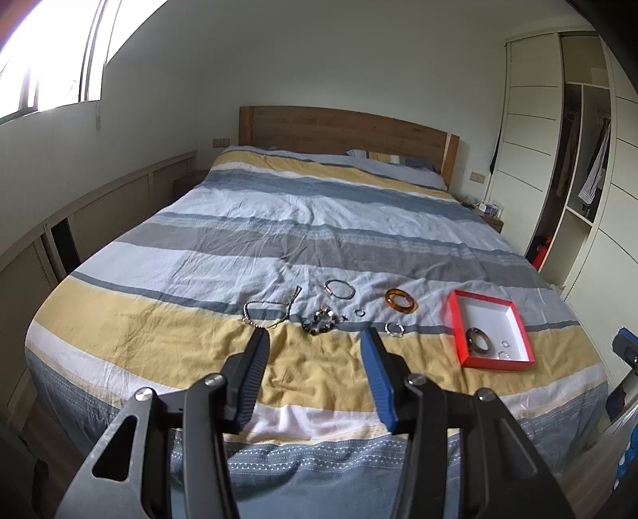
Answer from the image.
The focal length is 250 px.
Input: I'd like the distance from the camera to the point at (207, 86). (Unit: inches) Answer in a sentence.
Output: The point at (207, 86) sits about 60.2 inches away.
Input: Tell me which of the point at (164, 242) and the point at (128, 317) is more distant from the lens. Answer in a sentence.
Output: The point at (164, 242), it's more distant.
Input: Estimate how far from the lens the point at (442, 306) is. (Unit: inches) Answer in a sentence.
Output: That's 21.0 inches.
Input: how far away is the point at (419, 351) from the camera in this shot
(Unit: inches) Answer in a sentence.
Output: The point at (419, 351) sits about 16.4 inches away.
